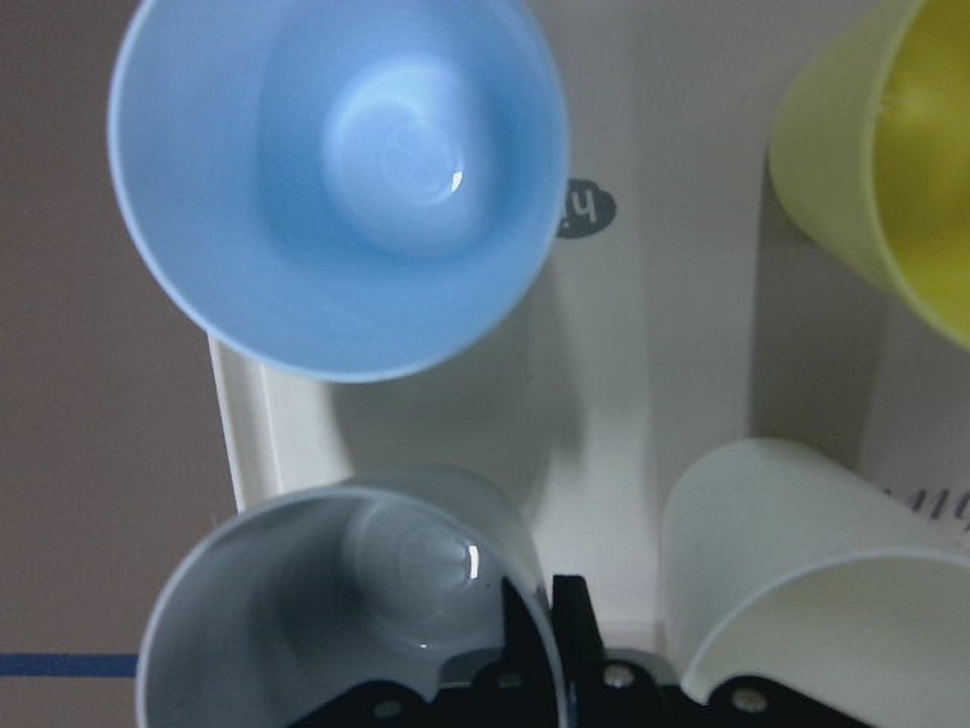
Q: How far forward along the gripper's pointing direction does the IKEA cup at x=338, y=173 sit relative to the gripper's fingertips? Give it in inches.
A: Approx. 2.0 inches.
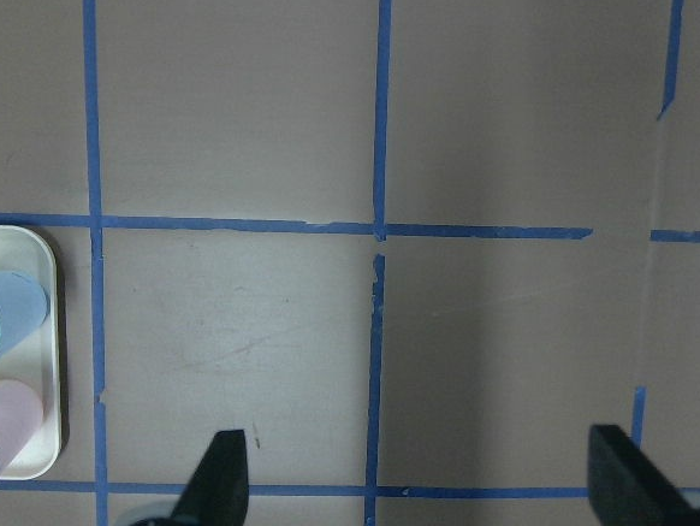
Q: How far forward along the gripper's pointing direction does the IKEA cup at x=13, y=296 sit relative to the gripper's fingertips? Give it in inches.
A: Approx. 10.2 inches.
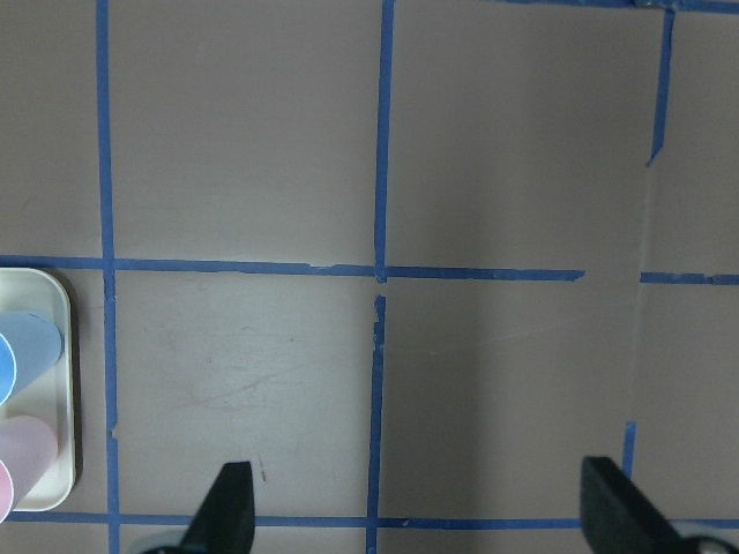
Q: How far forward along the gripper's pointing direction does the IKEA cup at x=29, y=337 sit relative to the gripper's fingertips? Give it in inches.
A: Approx. 10.1 inches.
